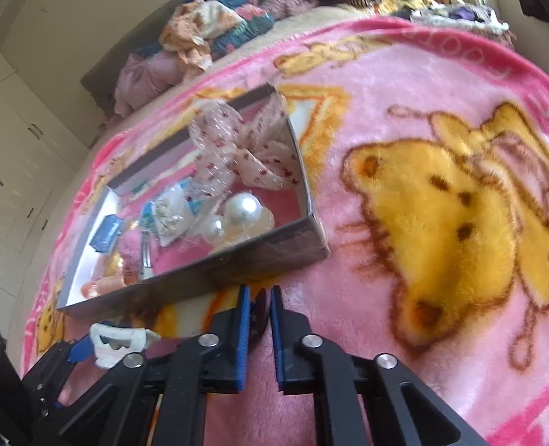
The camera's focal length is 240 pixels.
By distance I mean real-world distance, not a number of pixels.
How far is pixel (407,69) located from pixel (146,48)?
194.5 cm or so.
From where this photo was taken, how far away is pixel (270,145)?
That's 16.8 cm.
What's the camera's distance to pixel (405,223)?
I'd say 12.4 cm.
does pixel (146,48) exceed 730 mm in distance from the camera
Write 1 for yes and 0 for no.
1
